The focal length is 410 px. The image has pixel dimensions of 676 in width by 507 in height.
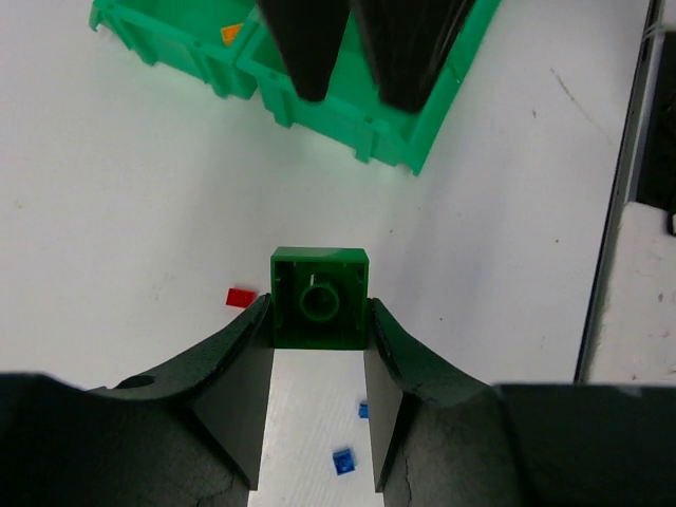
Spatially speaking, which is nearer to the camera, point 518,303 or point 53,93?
point 518,303

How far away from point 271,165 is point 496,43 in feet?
0.900

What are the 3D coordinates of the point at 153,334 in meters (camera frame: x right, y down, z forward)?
(-0.168, 0.072, 0.377)

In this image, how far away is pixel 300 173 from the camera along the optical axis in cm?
40.9

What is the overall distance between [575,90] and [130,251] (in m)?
0.478

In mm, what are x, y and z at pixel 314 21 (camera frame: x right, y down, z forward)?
(-10, -103, 181)

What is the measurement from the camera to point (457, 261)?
39.0 centimetres

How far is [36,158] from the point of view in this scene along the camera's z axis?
41.2cm

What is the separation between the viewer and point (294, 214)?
0.400m

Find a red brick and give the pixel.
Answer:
[241, 299]

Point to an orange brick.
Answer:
[230,32]

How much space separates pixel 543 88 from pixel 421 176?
0.165 meters

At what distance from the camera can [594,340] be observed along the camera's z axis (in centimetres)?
37.3

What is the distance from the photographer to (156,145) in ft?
1.363

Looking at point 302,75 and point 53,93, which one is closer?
point 302,75

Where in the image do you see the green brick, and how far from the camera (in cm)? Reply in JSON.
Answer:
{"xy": [319, 299], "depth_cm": 13.9}

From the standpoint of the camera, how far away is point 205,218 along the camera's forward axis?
1.312 ft

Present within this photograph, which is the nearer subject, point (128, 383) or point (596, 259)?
point (128, 383)

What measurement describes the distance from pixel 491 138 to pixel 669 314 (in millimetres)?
231

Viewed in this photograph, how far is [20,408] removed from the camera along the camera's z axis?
3.3 centimetres
